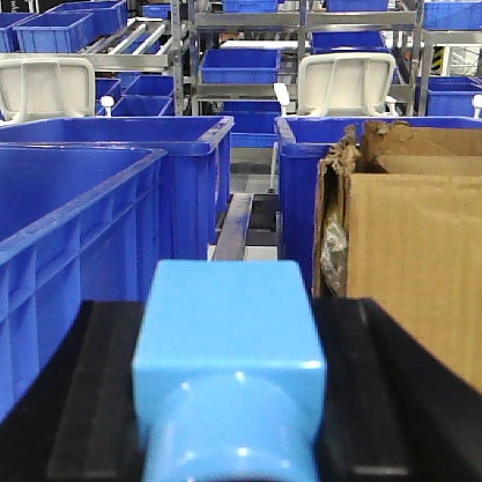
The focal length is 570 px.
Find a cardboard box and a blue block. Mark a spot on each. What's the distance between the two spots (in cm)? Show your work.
Cardboard box: pixel (461, 228), depth ~ 29.9 cm
Blue block: pixel (230, 369), depth ~ 8.6 cm
Difference in the image plane ~ 12.3 cm
Depth difference = 29.9 - 8.6 = 21.3 cm
Straight-line distance = sqrt(difference in the image plane**2 + depth difference**2) = sqrt(12.3**2 + 21.3**2) = 24.6 cm
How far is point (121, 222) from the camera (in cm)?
46.3
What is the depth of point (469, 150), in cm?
54.8
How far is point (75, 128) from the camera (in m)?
1.075
